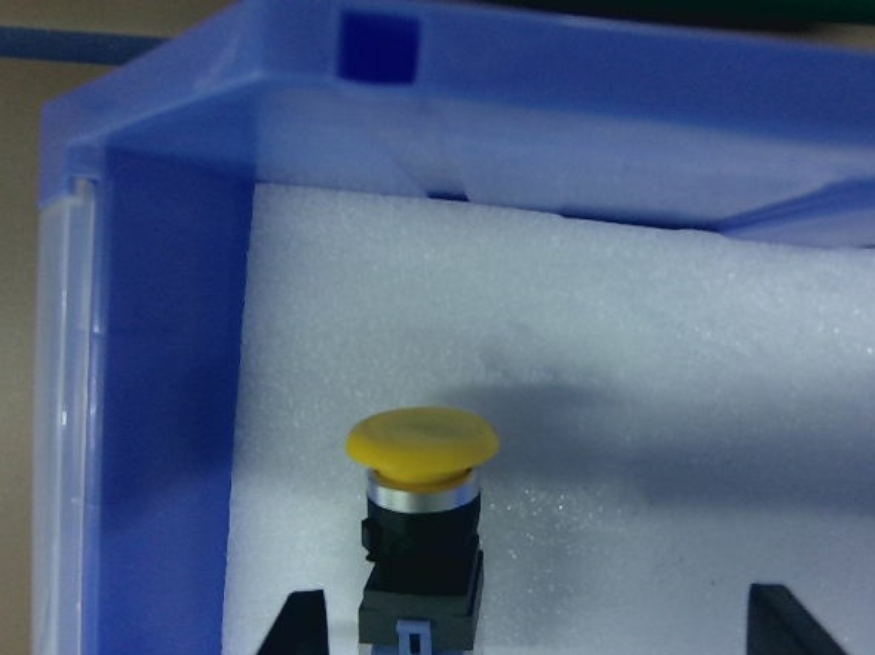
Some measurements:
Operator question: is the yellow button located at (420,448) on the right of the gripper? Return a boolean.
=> False
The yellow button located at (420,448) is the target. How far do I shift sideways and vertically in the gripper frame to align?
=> The gripper should go 1.1 inches left and 1.3 inches up.
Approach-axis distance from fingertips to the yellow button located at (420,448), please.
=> 0.5 inches more.
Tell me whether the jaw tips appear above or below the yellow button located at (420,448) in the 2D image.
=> The jaw tips appear below the yellow button located at (420,448) in the 2D image.
